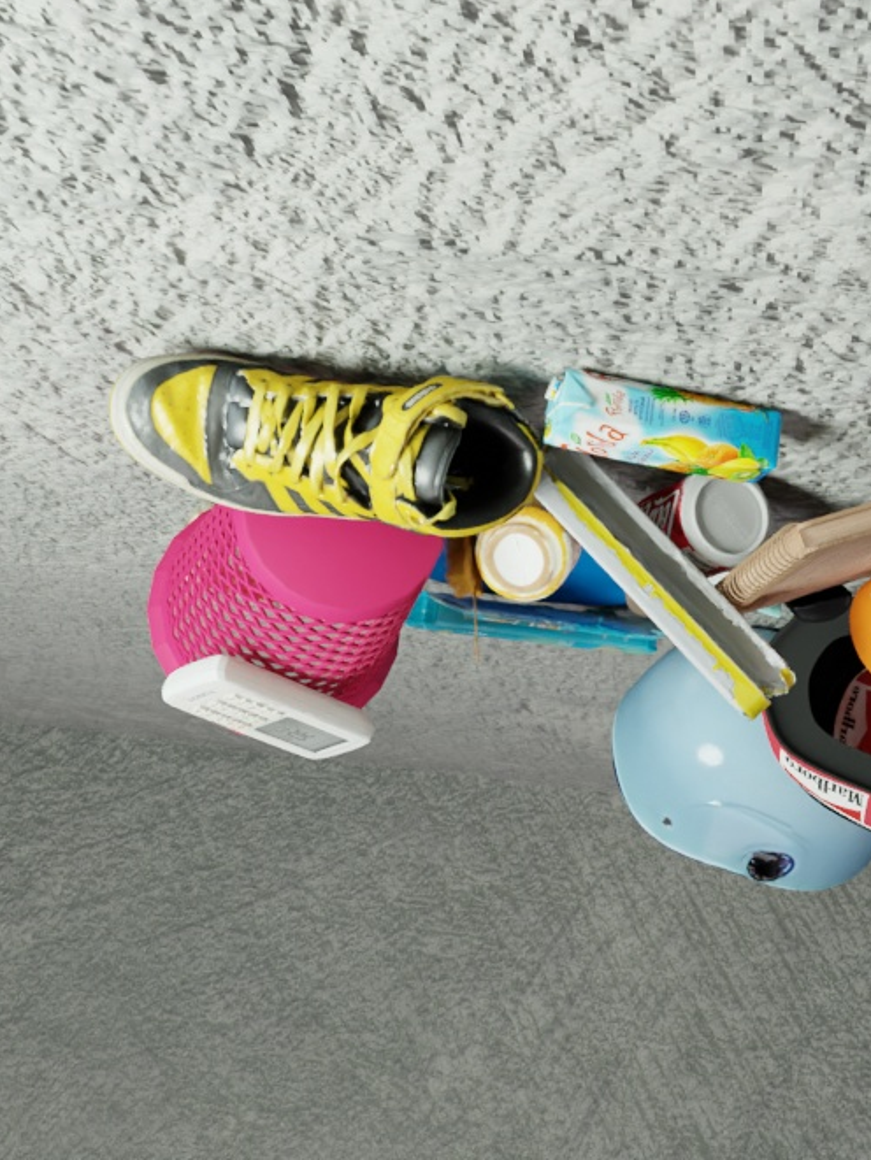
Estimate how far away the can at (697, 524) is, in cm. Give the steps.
Edge pixels: (640, 508), (769, 508)
Real size across the view ≈ 8.2 cm
Apparent size = 769 − 640 = 129 px
Focal length ≈ 1610 px
Depth = focal length × real size ÷ apparent size = 1610 × 8.2 ÷ 129 = 102.3 cm
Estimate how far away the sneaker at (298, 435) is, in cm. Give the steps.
Edge pixels: (112, 424), (542, 465)
Real size across the view ≈ 23.5 cm
Apparent size = √((542 − 112)² + (465 − 424)²) = 432 px
Depth = focal length × real size ÷ apparent size = 1610 × 23.5 ÷ 432 = 87.6 cm
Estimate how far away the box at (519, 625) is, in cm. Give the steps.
Edge pixels: (412, 609), (661, 636)
Real size across the view ≈ 20.6 cm
Apparent size = √((661 − 412)² + (636 − 609)²) = 250 px
Depth = focal length × real size ÷ apparent size = 1610 × 20.6 ÷ 250 = 132.7 cm
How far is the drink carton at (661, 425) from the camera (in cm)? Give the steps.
Edge pixels: (546, 404), (777, 452)
Real size across the view ≈ 12.8 cm
Apparent size = √((777 − 546)² + (452 − 404)²) = 236 px
Depth = focal length × real size ÷ apparent size = 1610 × 12.8 ÷ 236 = 87.3 cm
